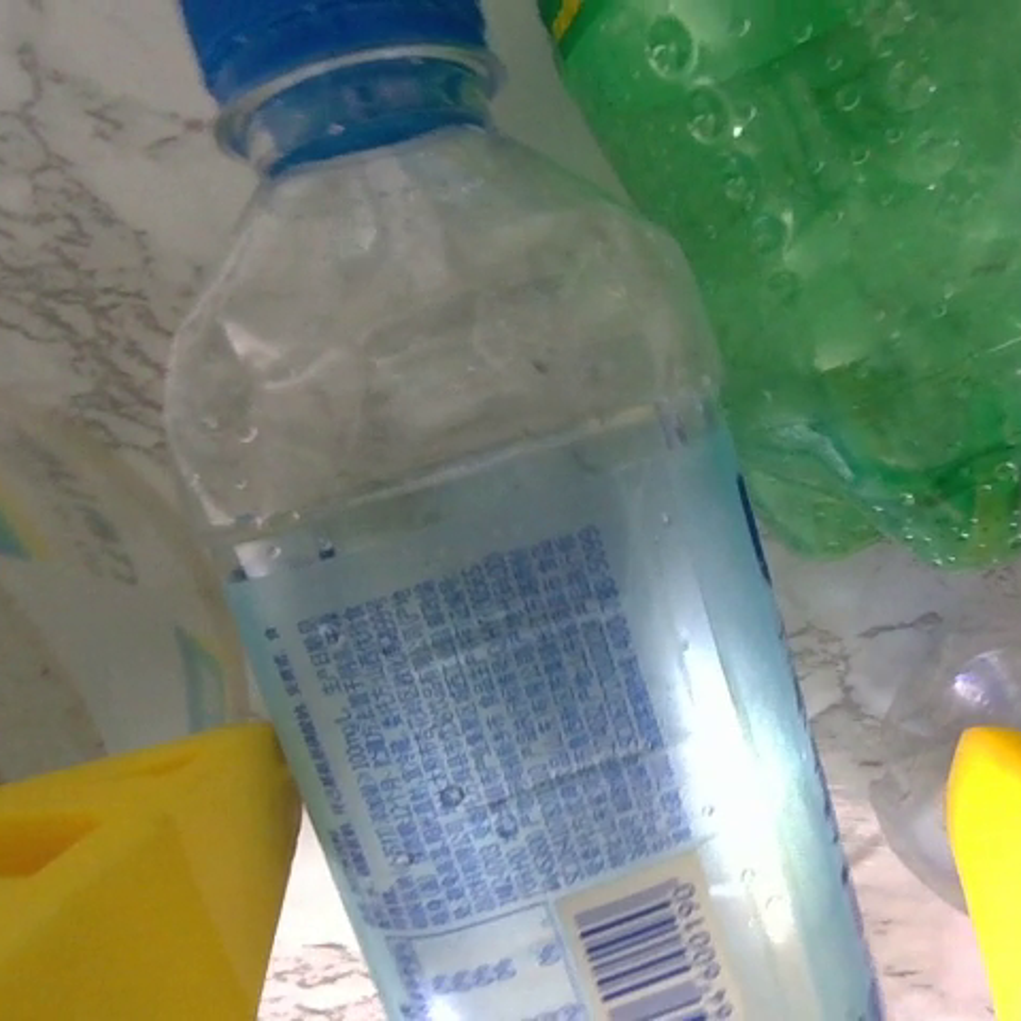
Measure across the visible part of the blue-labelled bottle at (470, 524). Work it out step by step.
True size ~ 5.2 cm
Edges: (228, 588), (732, 457)
Apparent size = sqrt((732 - 228)**2 + (588 - 457)**2) = 521 px
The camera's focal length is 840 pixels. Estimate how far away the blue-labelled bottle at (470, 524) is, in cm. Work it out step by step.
Distance = focal length * true size / apparent size = 840 * 5.2 / 521 = 8.4 cm
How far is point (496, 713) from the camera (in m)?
0.079
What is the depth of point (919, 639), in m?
0.141
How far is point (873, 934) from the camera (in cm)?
14.9
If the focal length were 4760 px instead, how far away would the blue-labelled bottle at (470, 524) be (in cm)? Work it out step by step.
Distance = focal length * true size / apparent size = 4760 * 5.2 / 521 = 47.5 cm
